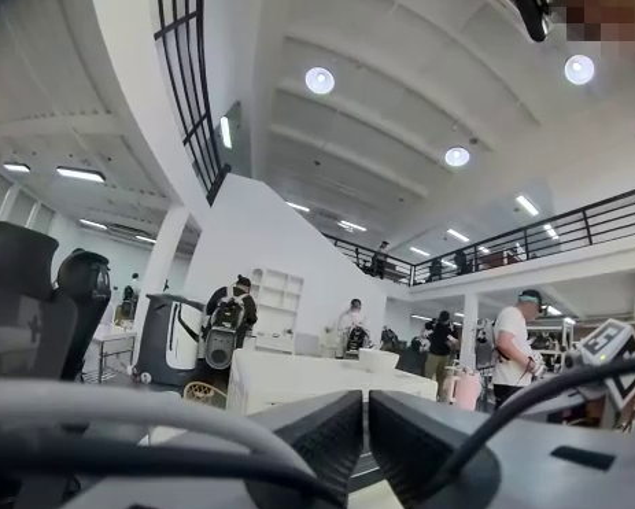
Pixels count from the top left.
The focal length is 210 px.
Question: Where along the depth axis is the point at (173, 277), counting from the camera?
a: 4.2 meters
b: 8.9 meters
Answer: a

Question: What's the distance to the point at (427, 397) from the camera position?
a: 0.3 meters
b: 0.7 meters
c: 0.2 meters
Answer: a

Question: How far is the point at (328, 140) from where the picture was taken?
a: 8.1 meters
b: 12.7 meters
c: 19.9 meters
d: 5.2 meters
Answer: d

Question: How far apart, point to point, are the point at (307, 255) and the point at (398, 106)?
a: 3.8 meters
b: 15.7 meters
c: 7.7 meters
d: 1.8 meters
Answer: a

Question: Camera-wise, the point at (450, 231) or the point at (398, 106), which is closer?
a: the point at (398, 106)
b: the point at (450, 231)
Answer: a

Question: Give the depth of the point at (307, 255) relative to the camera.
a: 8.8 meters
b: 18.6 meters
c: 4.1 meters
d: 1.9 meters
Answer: c

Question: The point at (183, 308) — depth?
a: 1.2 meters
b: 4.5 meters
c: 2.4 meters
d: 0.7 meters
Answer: c

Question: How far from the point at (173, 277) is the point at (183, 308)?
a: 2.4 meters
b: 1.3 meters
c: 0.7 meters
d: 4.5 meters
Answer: a

